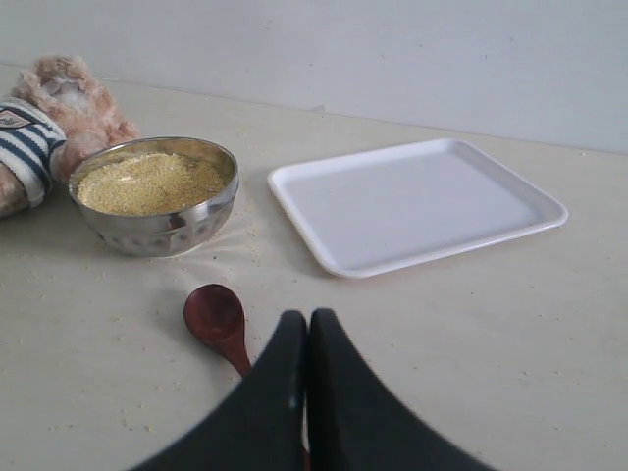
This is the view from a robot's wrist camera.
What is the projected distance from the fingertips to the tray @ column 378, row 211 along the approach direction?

Approx. 35.3 cm

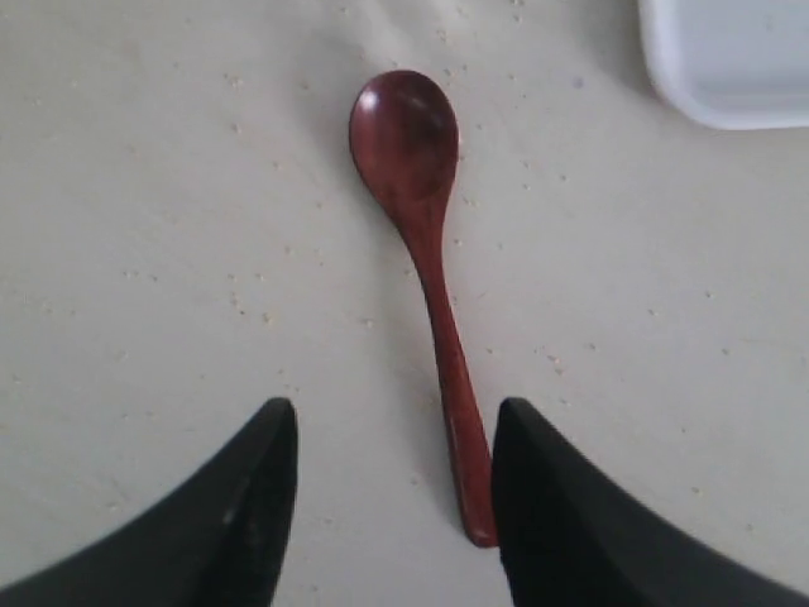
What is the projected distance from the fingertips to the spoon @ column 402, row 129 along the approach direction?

Approx. 14.6 cm

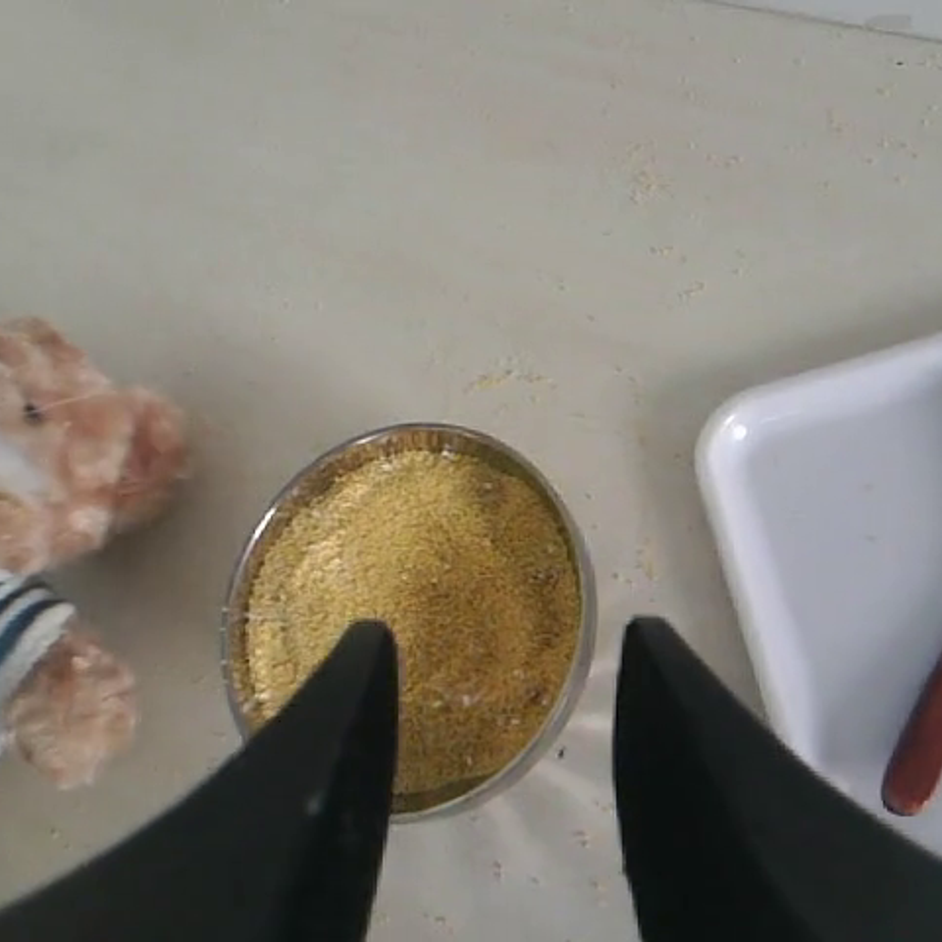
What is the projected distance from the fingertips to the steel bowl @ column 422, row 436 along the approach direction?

Approx. 24.2 cm

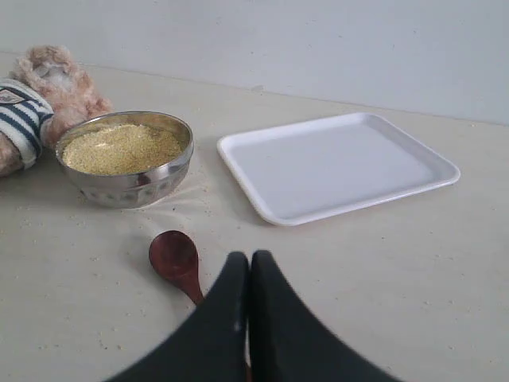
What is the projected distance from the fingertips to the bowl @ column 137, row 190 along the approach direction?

Approx. 24.5 cm

